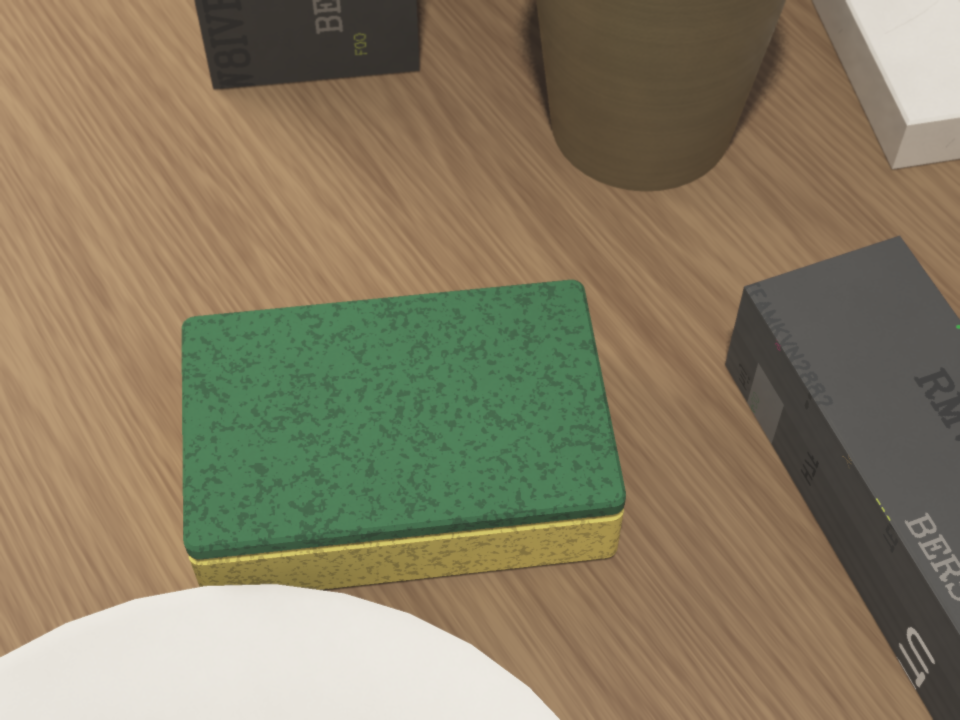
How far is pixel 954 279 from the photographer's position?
16.78 inches

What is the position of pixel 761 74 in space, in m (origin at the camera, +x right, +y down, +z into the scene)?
(0.091, -0.092, 0.473)

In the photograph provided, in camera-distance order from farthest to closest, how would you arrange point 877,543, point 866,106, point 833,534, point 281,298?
point 866,106
point 281,298
point 833,534
point 877,543

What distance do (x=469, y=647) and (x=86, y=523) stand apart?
11.1 centimetres

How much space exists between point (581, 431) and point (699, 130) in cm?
11.0

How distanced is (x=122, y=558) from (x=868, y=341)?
0.646 feet

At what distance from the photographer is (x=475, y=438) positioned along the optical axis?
0.361 m

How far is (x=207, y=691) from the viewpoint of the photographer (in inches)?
13.50

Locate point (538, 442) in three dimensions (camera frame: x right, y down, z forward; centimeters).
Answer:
(1.4, 2.0, 36.0)

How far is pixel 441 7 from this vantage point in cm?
49.1

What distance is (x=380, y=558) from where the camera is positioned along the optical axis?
0.358m

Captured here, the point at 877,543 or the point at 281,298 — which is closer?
the point at 877,543

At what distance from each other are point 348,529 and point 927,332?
0.501ft

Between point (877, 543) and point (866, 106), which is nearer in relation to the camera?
point (877, 543)

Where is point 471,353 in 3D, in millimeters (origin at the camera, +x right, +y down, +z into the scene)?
(-2, -2, 375)

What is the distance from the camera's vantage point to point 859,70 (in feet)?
1.514

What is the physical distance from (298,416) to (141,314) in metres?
0.080

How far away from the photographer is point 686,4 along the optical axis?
1.214 feet

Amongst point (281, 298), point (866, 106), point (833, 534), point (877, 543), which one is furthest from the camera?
point (866, 106)

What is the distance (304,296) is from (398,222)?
0.038m

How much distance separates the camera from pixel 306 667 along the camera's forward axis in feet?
1.127

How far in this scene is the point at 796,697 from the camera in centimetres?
35.5

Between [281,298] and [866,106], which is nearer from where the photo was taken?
[281,298]
